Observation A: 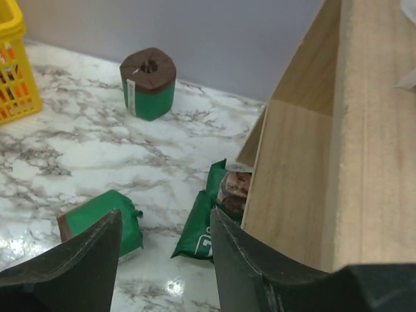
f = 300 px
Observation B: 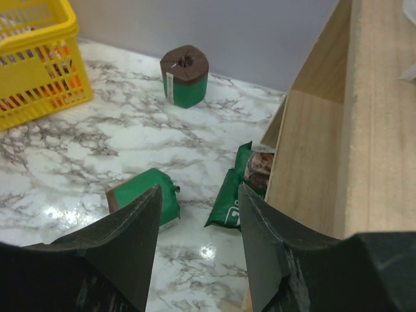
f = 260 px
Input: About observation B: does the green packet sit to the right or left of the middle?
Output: left
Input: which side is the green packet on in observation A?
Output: left
